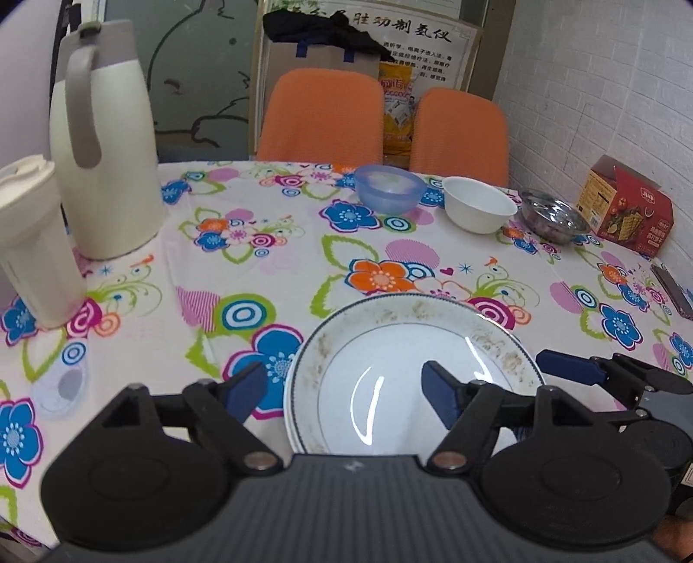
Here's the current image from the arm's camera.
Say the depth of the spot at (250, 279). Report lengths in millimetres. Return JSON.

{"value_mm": 284}

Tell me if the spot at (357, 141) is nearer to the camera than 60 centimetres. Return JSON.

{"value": false}

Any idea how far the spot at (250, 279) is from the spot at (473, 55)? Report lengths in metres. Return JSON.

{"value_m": 1.409}

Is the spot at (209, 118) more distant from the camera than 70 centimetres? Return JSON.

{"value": true}

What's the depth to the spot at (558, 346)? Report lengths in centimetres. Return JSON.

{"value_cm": 27.4}

